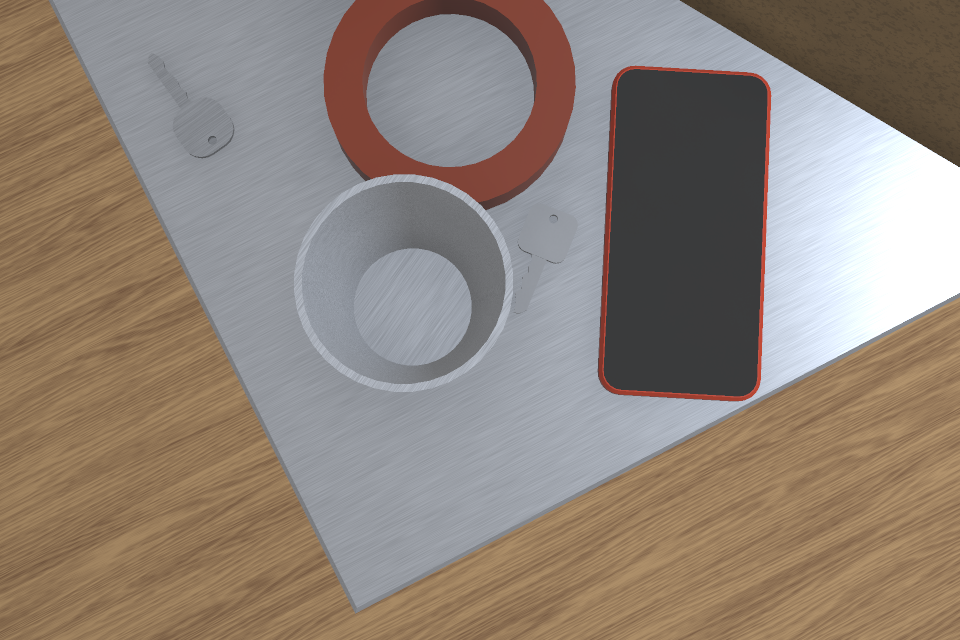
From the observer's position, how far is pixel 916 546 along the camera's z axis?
1320 millimetres

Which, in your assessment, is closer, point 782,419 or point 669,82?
point 669,82

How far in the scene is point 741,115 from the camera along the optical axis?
0.60 metres

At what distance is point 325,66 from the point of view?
58.8 cm

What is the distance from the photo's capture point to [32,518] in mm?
1314

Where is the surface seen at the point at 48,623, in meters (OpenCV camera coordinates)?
(-0.416, 0.293, 1.304)

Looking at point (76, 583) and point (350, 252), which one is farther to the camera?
point (76, 583)

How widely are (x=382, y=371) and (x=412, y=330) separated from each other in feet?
0.18

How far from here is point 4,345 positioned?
133.0 cm

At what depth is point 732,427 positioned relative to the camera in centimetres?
132.9

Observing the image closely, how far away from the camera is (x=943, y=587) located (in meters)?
1.32

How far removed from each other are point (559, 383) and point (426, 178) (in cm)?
13.0

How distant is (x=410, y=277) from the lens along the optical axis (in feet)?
1.97

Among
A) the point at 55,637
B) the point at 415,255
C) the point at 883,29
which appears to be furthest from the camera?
the point at 55,637

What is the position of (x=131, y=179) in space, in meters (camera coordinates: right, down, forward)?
(-0.347, -0.140, 1.347)

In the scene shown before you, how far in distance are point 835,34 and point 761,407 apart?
81.1cm

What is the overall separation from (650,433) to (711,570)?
2.487 ft

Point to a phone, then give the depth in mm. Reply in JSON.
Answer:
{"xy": [685, 234], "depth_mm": 599}
